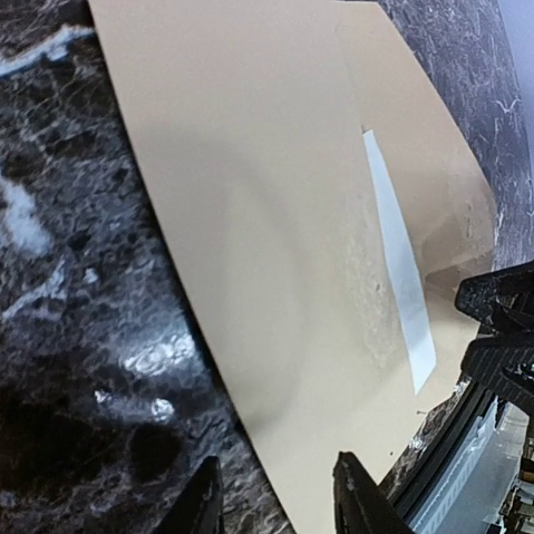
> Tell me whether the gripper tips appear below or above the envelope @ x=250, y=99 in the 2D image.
below
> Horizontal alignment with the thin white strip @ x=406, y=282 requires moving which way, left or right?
right
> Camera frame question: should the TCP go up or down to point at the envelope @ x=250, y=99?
up
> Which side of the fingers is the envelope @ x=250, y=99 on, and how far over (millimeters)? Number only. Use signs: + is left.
+9
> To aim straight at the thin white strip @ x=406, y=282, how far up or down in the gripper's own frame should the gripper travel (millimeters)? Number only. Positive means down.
-14
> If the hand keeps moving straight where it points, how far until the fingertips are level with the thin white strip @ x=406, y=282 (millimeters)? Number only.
87
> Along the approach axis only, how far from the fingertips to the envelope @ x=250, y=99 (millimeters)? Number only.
52
